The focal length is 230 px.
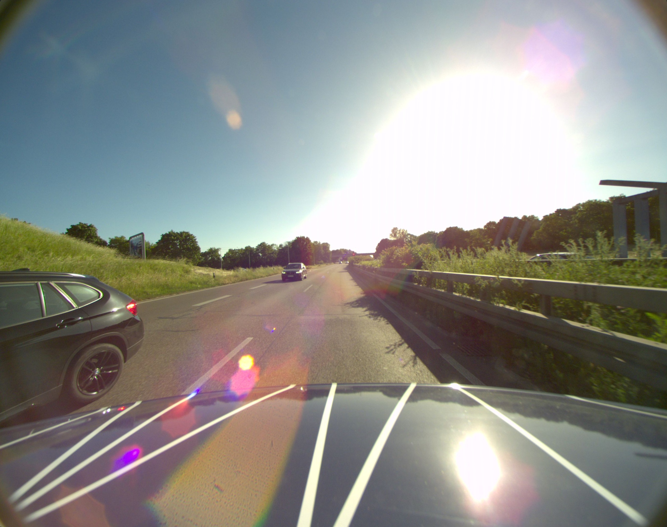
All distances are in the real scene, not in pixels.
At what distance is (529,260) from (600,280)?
2.21m

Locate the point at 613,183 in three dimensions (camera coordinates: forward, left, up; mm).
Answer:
(40570, -48278, 14342)

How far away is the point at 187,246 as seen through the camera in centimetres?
7816

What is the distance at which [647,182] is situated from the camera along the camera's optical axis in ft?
120

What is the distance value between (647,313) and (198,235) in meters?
89.5

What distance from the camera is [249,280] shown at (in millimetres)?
23595

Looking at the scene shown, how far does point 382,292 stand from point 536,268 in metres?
6.02

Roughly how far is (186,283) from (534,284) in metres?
17.9

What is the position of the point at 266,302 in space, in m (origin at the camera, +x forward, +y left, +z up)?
(10.15, 2.94, -1.57)

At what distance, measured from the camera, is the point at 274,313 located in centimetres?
798

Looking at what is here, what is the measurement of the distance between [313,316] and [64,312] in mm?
5399

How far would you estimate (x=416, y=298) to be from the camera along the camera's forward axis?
6768mm

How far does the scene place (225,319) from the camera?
723 centimetres

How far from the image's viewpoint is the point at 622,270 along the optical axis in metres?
4.42

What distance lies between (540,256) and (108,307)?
88601 mm

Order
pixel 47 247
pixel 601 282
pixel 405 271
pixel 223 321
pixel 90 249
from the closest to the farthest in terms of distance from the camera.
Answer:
pixel 601 282 < pixel 223 321 < pixel 405 271 < pixel 47 247 < pixel 90 249

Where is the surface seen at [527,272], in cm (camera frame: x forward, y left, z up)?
(562, -462, -14)

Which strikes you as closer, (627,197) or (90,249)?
(90,249)

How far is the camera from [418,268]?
10144 mm

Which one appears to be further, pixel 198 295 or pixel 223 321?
pixel 198 295

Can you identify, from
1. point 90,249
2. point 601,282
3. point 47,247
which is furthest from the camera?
point 90,249

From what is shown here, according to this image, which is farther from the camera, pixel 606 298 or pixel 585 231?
pixel 585 231

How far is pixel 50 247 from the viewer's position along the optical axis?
17.5m
